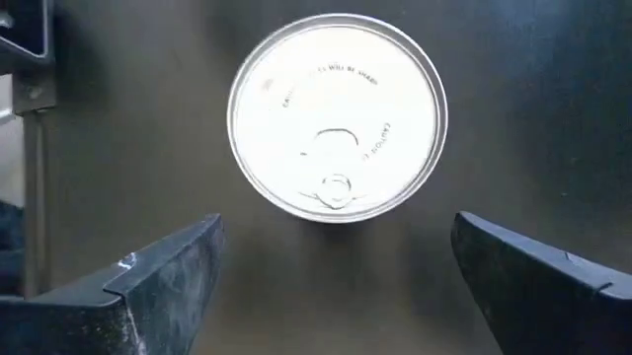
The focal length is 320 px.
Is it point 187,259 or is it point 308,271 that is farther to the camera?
point 308,271

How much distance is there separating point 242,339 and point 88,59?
172 mm

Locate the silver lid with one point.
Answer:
[336, 117]

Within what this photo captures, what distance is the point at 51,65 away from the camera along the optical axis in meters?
0.177

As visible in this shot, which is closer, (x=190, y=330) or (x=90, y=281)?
(x=90, y=281)

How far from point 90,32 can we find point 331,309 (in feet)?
0.657

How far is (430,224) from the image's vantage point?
0.490ft

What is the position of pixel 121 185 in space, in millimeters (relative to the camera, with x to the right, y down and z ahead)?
(-98, 4, 163)

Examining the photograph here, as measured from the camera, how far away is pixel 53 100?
0.573 feet

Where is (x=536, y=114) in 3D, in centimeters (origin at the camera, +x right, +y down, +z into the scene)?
(10.8, -3.1, 15.6)

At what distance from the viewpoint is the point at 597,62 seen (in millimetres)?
159

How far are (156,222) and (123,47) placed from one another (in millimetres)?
101

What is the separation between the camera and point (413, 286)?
14.5 centimetres

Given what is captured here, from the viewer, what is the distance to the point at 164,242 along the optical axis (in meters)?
0.081

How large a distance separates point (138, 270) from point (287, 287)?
9.1 centimetres

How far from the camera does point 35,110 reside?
174 millimetres

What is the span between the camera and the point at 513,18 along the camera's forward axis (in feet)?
0.545
